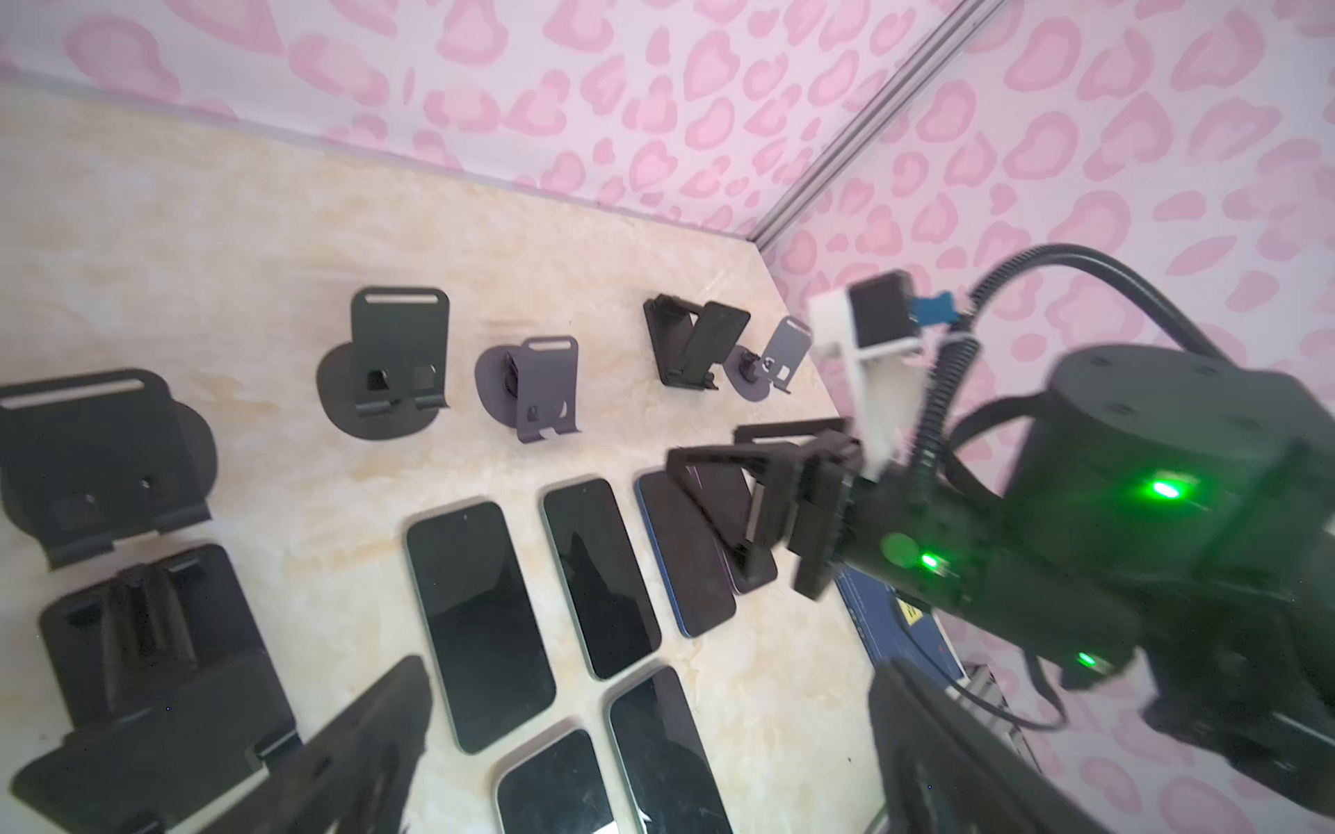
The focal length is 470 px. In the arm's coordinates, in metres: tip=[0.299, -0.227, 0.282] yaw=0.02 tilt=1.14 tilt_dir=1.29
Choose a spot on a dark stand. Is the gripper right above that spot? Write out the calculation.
Dark stand: pixel (108, 456)
Spot straight below the gripper: (398, 733)
Gap right in the image ≈ -0.168 m
Gap up in the image ≈ 0.104 m
Image right, in the arm's axes = (cos(yaw), sin(yaw)) = (cos(0.02), sin(0.02)) = (1.000, 0.020)
Image up, in the arm's axes = (-sin(yaw), cos(yaw)) = (-0.020, 1.000)
Move = gap right × image right + gap up × image up = -0.168 × (1.000, 0.020) + 0.104 × (-0.020, 1.000) = (-0.170, 0.101) m
New position = tip + move = (0.299, -0.227) + (-0.170, 0.101) = (0.129, -0.126) m
Distance to move = √((-0.170)² + 0.101²) = 0.198 m
Lined up (within 0.02 m)? 0.198 ≥ 0.02, so no
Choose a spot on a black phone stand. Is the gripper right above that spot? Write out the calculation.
Black phone stand: pixel (692, 345)
Spot straight below the gripper: (398, 733)
Gap right in the image ≈ 0.200 m
Gap up in the image ≈ 0.338 m
Image right, in the arm's axes = (cos(yaw), sin(yaw)) = (cos(0.02), sin(0.02)) = (1.000, 0.020)
Image up, in the arm's axes = (-sin(yaw), cos(yaw)) = (-0.020, 1.000)
Move = gap right × image right + gap up × image up = 0.200 × (1.000, 0.020) + 0.338 × (-0.020, 1.000) = (0.193, 0.342) m
New position = tip + move = (0.299, -0.227) + (0.193, 0.342) = (0.492, 0.115) m
Distance to move = √(0.193² + 0.342²) = 0.393 m
Lined up (within 0.02 m)? 0.393 ≥ 0.02, so no
